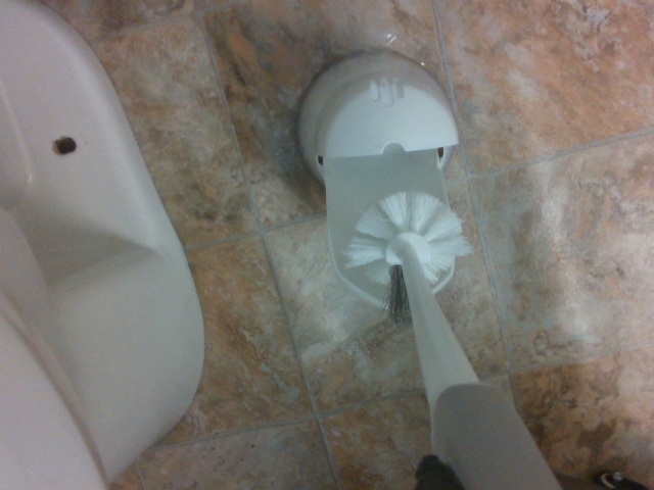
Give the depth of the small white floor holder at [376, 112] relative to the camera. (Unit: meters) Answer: 0.379 m or so.
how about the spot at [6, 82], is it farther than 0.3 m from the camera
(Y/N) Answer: Y
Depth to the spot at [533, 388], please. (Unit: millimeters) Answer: About 591 mm.
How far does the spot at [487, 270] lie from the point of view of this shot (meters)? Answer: Roughly 0.566 m from the viewpoint.
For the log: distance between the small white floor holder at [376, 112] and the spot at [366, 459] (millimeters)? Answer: It's about 381 mm.
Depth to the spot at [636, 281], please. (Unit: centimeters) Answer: Approximately 56.4 cm.
